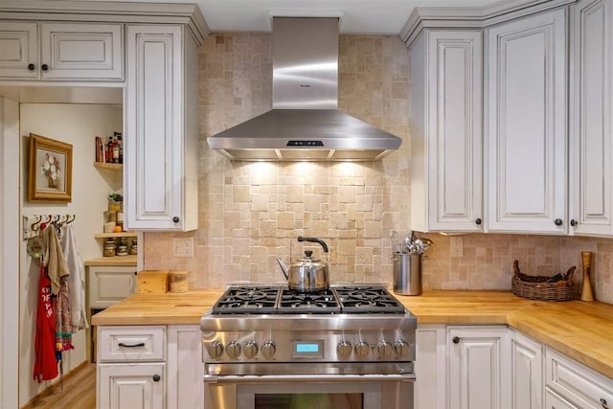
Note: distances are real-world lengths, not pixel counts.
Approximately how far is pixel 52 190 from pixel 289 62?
7.20 feet

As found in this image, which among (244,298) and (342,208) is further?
(342,208)

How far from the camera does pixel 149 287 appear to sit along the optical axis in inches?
95.0

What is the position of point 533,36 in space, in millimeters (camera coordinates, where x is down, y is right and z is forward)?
(-845, 1142, 2105)

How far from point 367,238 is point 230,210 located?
0.85 metres

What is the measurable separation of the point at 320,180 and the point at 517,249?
4.16 feet

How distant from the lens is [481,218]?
2.26 m

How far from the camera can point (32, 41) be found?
7.06ft

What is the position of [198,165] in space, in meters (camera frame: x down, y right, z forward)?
(-0.24, -0.65, 2.52)

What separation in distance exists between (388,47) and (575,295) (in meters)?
1.79

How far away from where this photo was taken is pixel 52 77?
216 cm

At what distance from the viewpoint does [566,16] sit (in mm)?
2025

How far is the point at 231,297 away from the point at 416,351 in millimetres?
947

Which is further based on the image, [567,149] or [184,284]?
[184,284]

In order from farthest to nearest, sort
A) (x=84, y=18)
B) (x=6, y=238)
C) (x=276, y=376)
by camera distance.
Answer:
(x=6, y=238)
(x=84, y=18)
(x=276, y=376)

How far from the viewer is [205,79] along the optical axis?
8.30ft

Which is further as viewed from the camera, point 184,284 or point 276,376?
point 184,284

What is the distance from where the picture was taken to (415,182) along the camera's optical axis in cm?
246

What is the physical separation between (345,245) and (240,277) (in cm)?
66

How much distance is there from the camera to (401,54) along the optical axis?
256 centimetres

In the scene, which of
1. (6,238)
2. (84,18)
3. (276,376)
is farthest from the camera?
(6,238)

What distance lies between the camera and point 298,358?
184 centimetres

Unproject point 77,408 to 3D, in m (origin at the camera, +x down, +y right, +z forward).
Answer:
(1.48, -1.66, 3.03)
